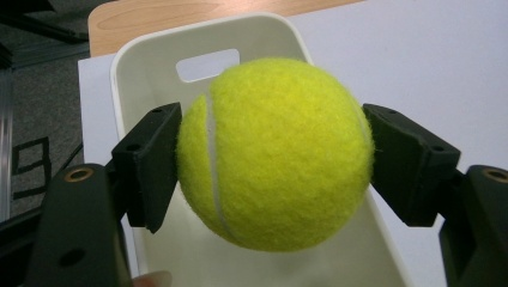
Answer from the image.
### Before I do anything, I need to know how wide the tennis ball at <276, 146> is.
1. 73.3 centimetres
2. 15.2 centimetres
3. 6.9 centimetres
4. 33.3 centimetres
3

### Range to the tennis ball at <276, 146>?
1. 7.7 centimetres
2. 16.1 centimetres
1

